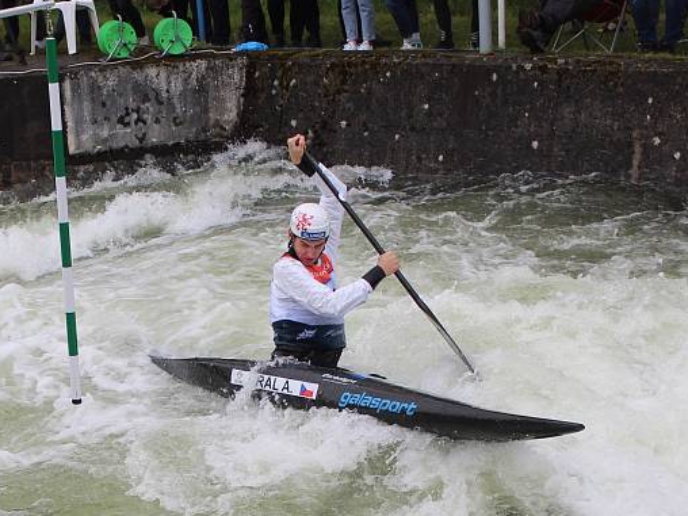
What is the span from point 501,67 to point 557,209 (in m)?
1.35

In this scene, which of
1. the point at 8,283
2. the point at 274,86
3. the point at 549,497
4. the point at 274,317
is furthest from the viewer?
the point at 274,86

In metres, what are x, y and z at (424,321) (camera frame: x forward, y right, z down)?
(9.06, 0.54, 0.43)

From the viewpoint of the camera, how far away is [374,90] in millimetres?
12071

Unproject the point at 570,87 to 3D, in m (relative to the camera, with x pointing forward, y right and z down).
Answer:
(11.11, 1.83, -1.37)

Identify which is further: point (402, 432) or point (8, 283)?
point (8, 283)

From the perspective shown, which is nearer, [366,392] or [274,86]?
[366,392]

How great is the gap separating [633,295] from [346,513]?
3.28 m

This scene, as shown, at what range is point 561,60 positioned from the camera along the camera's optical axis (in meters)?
11.2

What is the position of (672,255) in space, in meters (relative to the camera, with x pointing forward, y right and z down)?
(9.90, 2.37, -0.02)

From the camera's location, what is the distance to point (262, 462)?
23.6 ft

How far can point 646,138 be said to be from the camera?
10.9 metres

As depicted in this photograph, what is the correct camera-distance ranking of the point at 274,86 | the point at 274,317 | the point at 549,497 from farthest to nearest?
the point at 274,86 → the point at 274,317 → the point at 549,497

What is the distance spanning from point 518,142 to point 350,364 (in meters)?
3.61

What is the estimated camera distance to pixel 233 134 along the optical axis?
508 inches

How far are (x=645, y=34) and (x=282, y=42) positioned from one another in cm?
369

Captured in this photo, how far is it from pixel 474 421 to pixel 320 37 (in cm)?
693

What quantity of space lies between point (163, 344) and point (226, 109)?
4.21m

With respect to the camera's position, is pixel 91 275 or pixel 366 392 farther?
pixel 91 275

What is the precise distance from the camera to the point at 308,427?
24.5 feet

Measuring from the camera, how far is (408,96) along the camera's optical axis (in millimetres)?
11925

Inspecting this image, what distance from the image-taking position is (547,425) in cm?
675

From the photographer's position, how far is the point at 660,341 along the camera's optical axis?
847 centimetres
